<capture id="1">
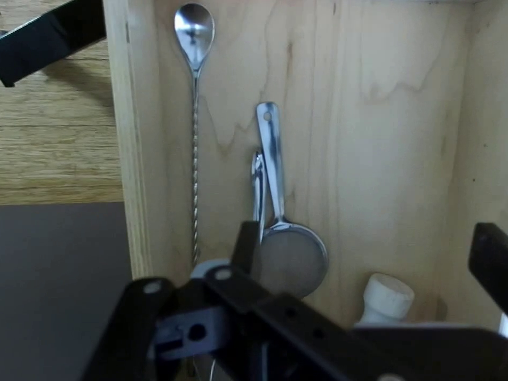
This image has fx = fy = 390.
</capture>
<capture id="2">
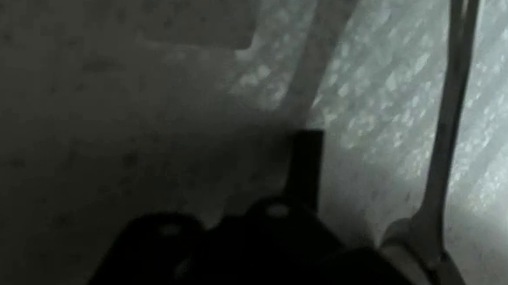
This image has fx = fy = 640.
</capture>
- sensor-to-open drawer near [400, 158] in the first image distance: 324 mm.
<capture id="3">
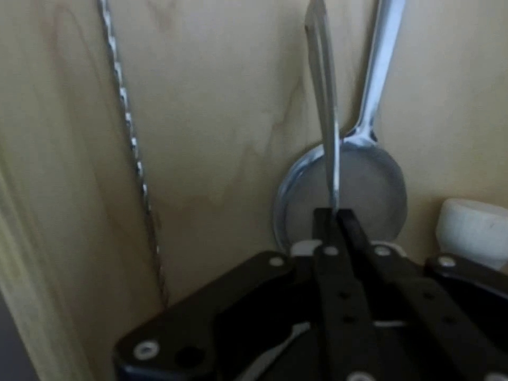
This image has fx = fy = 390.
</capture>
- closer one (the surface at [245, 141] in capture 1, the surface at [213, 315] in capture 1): The surface at [213, 315] in capture 1.
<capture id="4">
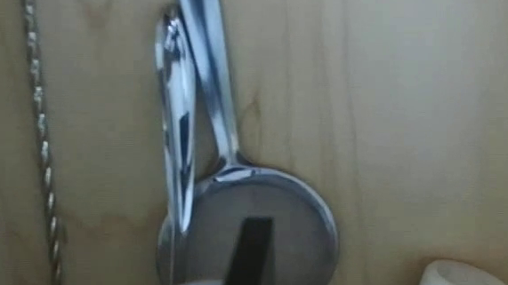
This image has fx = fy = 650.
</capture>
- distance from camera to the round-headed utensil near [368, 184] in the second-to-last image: 203 mm.
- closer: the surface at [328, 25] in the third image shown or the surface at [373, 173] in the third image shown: The surface at [328, 25] in the third image shown.
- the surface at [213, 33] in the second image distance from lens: 125 mm.
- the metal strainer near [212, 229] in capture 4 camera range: 266 mm.
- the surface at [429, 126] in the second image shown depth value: 215 mm.
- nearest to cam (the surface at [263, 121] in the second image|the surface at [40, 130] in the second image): The surface at [40, 130] in the second image.
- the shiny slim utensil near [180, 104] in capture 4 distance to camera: 253 mm.
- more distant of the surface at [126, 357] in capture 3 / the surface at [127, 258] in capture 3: The surface at [127, 258] in capture 3.
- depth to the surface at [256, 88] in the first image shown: 305 mm.
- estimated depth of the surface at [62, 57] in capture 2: 104 mm.
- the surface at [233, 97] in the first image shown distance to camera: 305 mm.
